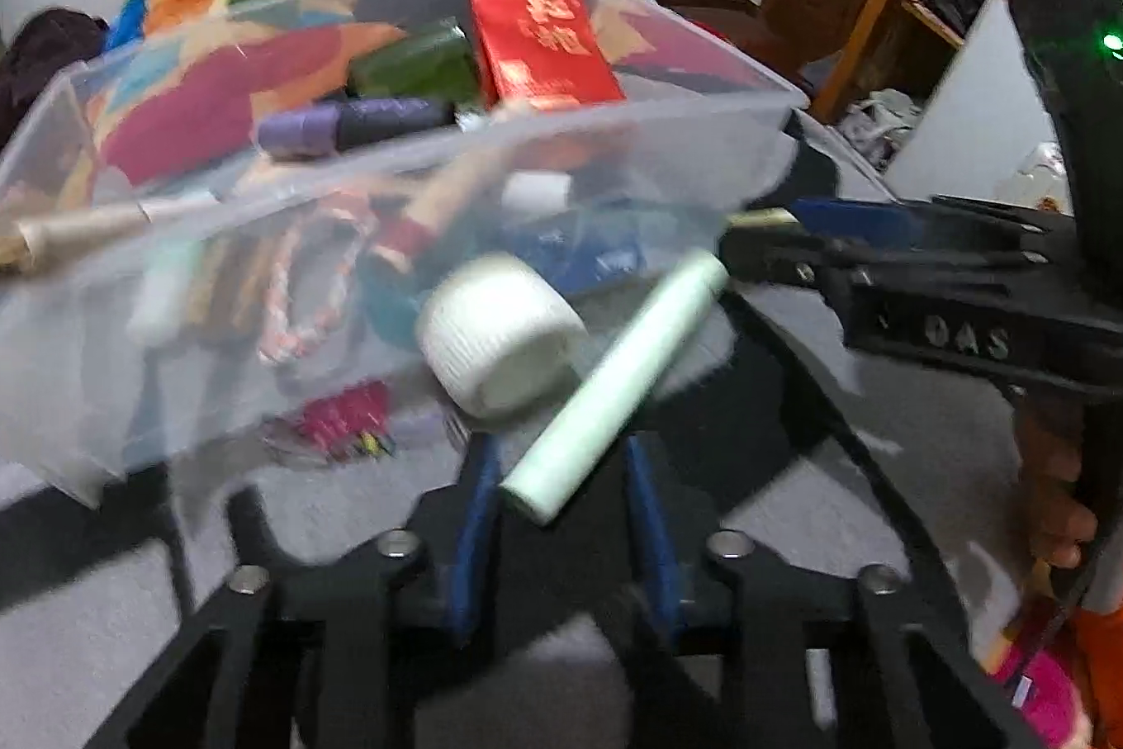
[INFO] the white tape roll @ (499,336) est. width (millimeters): 36
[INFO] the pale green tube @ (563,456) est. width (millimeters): 15
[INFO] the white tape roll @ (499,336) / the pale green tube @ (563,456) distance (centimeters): 3.2
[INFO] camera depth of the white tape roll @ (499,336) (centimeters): 11.4
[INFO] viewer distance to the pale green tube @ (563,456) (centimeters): 11.7
